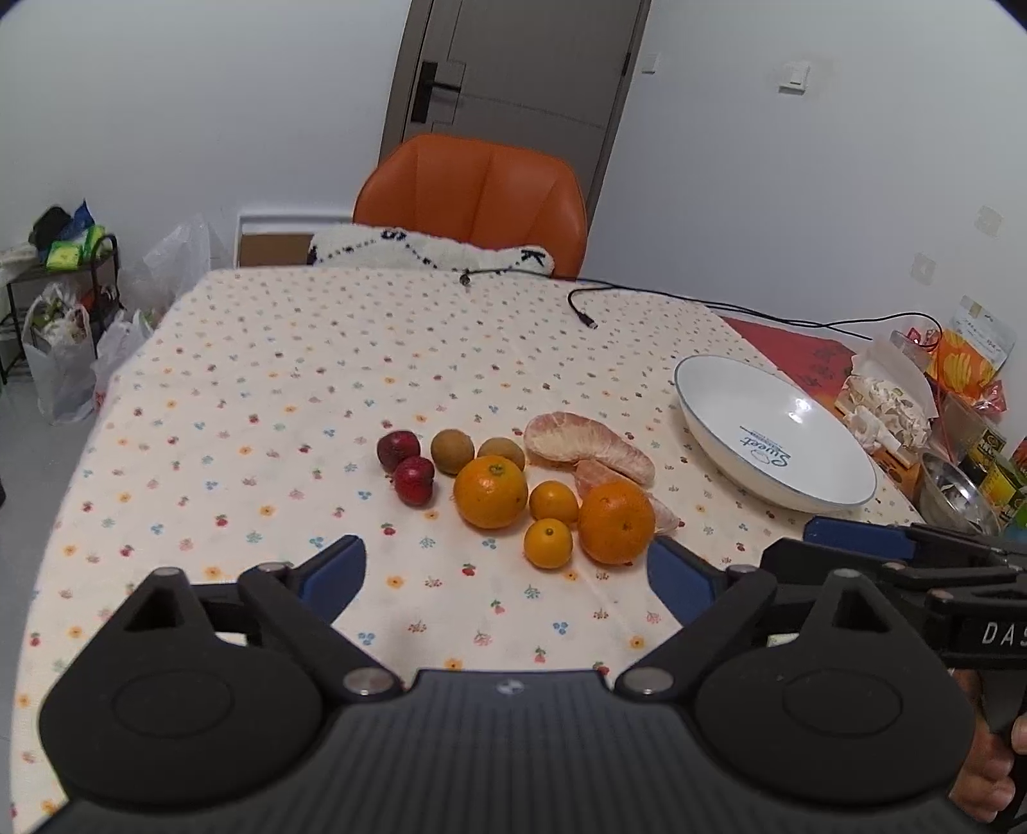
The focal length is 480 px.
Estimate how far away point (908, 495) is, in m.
0.386
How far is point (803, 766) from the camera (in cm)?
3.7
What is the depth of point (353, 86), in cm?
122.2
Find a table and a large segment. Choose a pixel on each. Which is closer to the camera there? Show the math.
Table: pixel (269, 358), depth ≈ 32.9 cm
Large segment: pixel (588, 445), depth ≈ 29.8 cm
Comparison: 29.8 < 32.9
Closer: large segment
